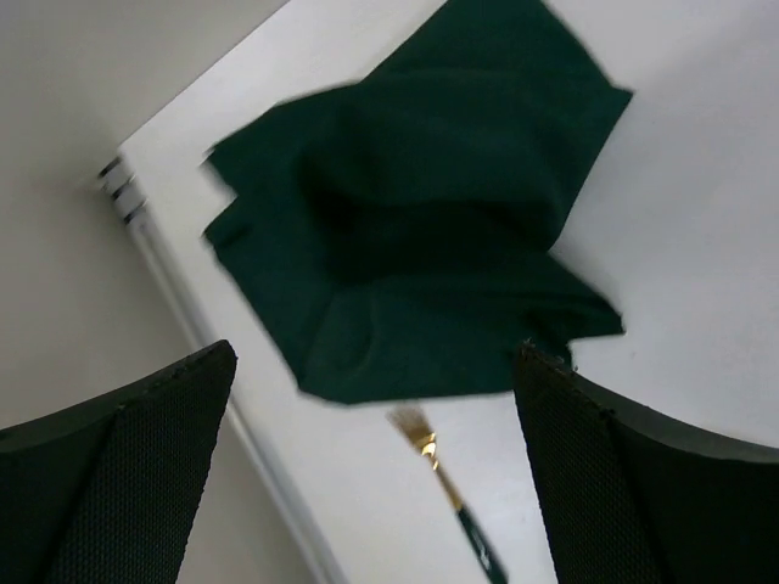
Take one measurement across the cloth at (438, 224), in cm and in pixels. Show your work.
True size ~ 35.2 cm
Edge pixels: (267, 329), (621, 113)
Size in pixels = sqrt((621 - 267)**2 + (329 - 113)**2) = 415 px
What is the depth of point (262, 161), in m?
0.24
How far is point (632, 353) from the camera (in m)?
0.38
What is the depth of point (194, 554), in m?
0.42
